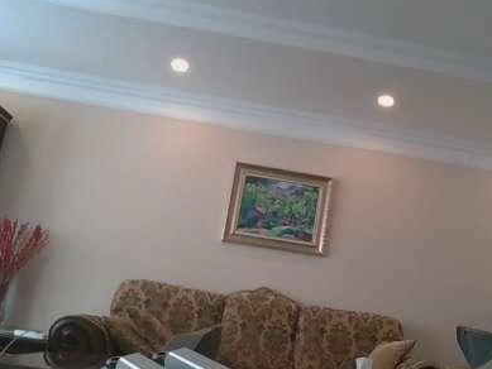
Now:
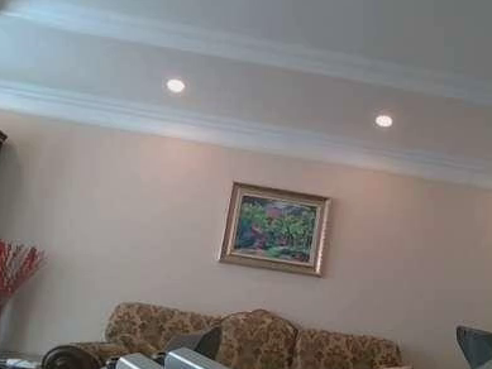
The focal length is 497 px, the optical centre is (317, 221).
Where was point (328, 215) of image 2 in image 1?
[330, 195]
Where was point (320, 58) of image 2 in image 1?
[323, 35]
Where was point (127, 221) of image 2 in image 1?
[131, 201]
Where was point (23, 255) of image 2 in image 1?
[28, 233]
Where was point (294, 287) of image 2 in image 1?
[296, 266]
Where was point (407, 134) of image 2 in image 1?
[409, 114]
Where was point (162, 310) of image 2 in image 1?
[166, 286]
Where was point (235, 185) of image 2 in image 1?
[239, 165]
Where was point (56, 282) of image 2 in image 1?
[61, 260]
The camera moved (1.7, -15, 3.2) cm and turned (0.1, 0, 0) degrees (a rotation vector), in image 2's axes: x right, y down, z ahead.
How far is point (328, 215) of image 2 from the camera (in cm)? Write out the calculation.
Same point in image 1: (330, 195)
Lens distortion: small
Without the rotation = (330, 195) rotated by (-0.1, 0, 0) degrees = (330, 196)
Disparity in y = 196 - 215 = -19 px
Pixels from centre = 196 - 221 = -25 px
Depth = (focal length * move down - pixels from centre * move ahead) / disparity = (497 * (-15) - (-25) * 3.2) / (-19) = (-7455 - (-80)) / (-19) = -7375 / (-19) = 388.2 cm
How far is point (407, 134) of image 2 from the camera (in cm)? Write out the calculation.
Same point in image 1: (409, 114)
Lens distortion: small
Without the rotation = (409, 114) rotated by (-0.1, 0, 0) degrees = (409, 115)
Disparity in y = 115 - 134 = -19 px
Pixels from centre = 115 - 221 = -106 px
Depth = (focal length * move down - pixels from centre * move ahead) / disparity = (497 * (-15) - (-106) * 3.2) / (-19) = (-7455 - (-339.2)) / (-19) = -7115.8 / (-19) = 374.5 cm
